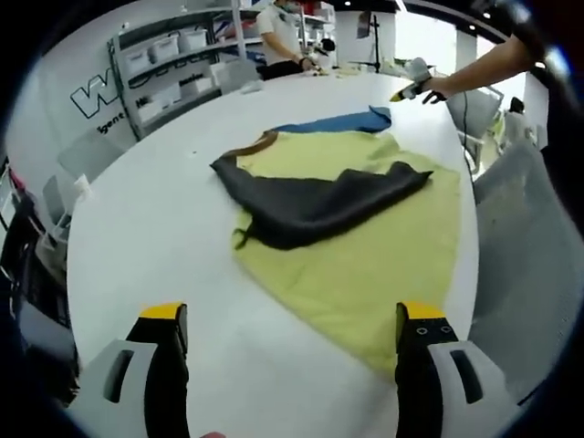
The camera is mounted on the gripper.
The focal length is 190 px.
Tell me the distance from the viewpoint to the yellow-green template at (374, 255).
[A] 88 cm
[B] 9 cm
[C] 41 cm
[D] 19 cm
Answer:
[D] 19 cm
Depth of pixel (275, 52) from the viewer?
[A] 60 cm
[B] 32 cm
[C] 112 cm
Answer:
[C] 112 cm
distance camera the white worktop at (146, 219)
[A] 9 cm
[B] 16 cm
[C] 27 cm
[D] 47 cm
Answer:
[C] 27 cm
Of the two, pixel (222, 250) and pixel (299, 320), which is closest to the camera?
[A] pixel (222, 250)
[B] pixel (299, 320)
Answer:
[B] pixel (299, 320)
